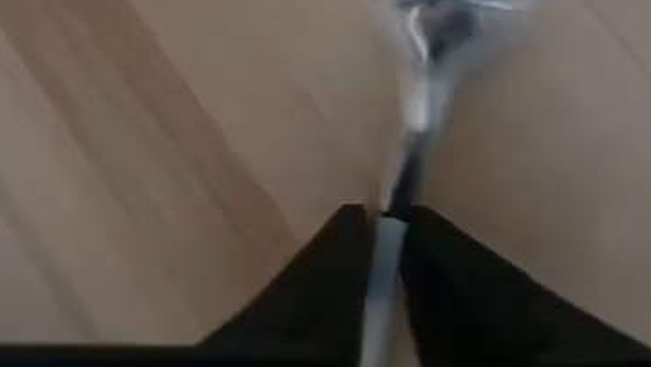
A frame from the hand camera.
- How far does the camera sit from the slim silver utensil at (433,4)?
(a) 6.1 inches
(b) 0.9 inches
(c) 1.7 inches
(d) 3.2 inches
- d
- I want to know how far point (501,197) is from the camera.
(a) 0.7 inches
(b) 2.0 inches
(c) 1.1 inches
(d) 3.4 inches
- d
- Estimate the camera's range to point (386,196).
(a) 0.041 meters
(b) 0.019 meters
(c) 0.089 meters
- c
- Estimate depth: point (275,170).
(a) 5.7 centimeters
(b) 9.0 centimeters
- b
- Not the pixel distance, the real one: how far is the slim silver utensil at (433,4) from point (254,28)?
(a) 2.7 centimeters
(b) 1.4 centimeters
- a
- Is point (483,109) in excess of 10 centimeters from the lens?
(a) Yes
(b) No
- b
